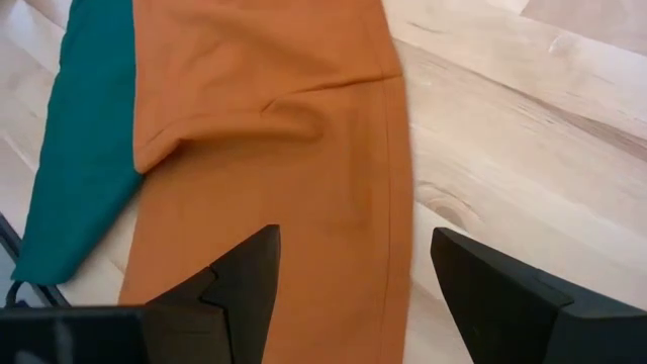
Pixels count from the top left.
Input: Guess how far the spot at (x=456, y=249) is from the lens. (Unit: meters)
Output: The spot at (x=456, y=249) sits about 0.091 meters away.
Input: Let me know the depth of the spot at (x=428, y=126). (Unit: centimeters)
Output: Maybe 21.9 centimeters.
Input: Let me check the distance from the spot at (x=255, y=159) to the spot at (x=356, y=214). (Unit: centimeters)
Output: Around 8.9 centimeters, point to point.
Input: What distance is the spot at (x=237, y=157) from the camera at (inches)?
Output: Around 10.1 inches.
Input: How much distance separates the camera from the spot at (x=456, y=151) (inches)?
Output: The camera is 8.3 inches from the spot at (x=456, y=151).
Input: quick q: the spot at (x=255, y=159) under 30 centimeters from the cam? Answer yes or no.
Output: Yes
